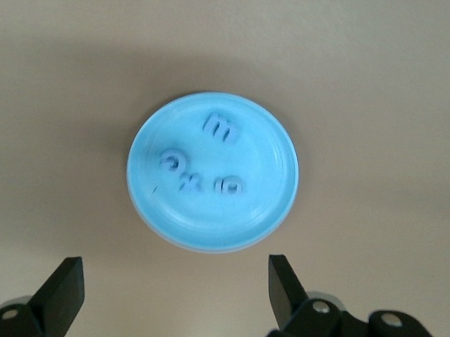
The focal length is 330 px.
> How far is the blue plate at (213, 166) displaced vertically from the end effector's aim, in the end effector frame in cm? Answer in JSON. Count up as positive.
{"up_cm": 0.4}
> Which way is the blue plate from the fingertips, left or right, and how far in cm? Answer in JSON. Positive means right.
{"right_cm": 3.2}
> how much further does the gripper need to advance to be level with the blue plate
(Unit: cm) Answer in JSON.
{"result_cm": 23.3}
